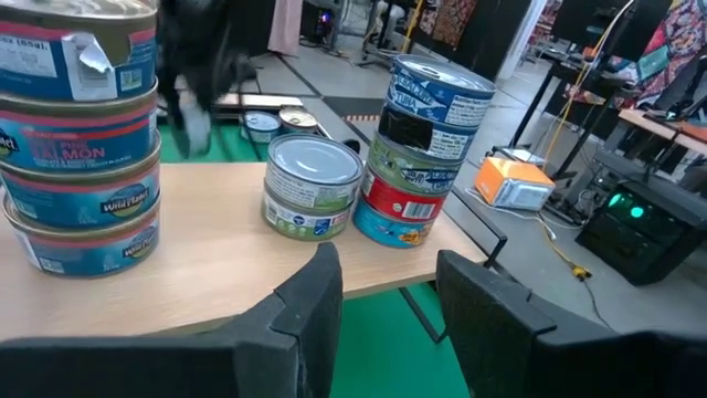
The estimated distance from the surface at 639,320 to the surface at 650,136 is 4ft.
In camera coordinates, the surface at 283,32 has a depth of 13ft.
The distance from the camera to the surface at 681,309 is 8ft.
